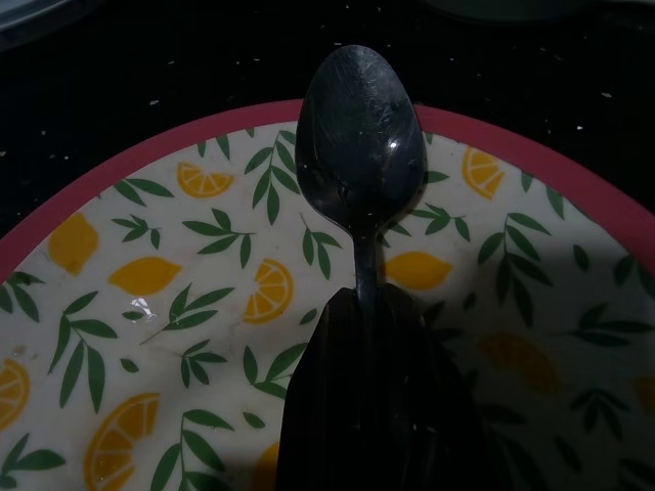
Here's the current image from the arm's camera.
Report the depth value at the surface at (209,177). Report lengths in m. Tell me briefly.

Roughly 0.140 metres from the viewpoint.

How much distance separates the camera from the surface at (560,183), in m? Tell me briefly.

Approximately 0.126 metres.

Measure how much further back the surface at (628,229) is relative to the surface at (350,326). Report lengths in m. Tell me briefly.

0.025 metres, approximately.

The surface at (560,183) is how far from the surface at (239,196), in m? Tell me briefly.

0.101 metres or so.

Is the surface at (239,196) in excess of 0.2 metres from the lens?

No.

